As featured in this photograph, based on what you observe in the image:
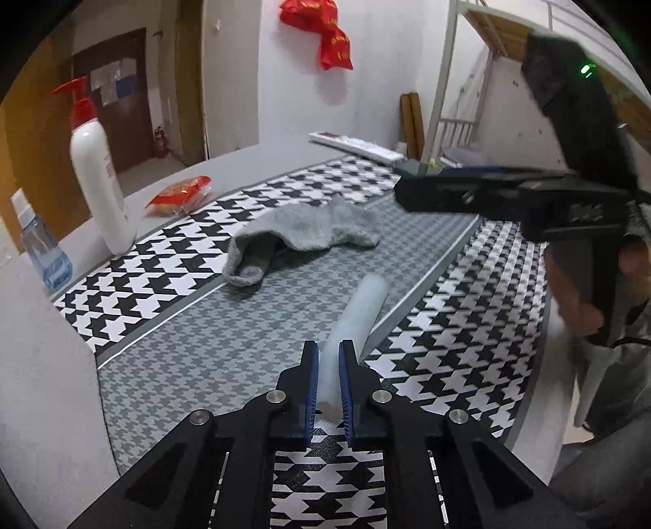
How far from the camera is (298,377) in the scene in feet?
0.302

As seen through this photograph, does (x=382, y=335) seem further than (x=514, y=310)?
No

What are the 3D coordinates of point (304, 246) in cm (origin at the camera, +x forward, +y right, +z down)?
(19.8, -1.8, -2.9)

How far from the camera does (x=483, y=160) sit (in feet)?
4.151

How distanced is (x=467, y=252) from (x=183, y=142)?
2804 mm

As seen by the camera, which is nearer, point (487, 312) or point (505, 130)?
point (487, 312)

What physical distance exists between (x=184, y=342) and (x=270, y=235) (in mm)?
105

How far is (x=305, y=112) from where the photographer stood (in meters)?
1.202

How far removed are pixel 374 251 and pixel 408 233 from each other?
54 millimetres

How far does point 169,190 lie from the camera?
24.7 centimetres

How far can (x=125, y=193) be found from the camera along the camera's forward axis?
1858mm

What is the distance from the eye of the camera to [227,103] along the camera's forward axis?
45.30 inches

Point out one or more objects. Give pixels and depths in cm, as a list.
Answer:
- grey sock (301, 236): 20.7 cm

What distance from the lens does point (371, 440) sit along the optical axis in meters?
0.066

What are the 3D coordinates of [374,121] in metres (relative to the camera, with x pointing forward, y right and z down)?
(1.635, 0.366, -1.264)

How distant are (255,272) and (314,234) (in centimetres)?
6.3

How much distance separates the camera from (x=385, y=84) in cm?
143.9

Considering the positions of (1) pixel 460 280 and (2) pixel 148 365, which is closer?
(2) pixel 148 365
